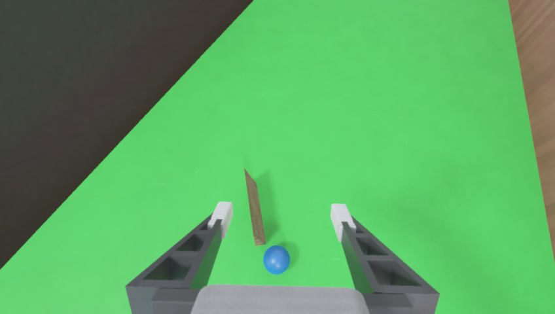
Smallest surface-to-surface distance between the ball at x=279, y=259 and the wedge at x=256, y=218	12 millimeters
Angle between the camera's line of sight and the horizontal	58 degrees
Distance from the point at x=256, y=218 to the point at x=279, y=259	68 millimeters
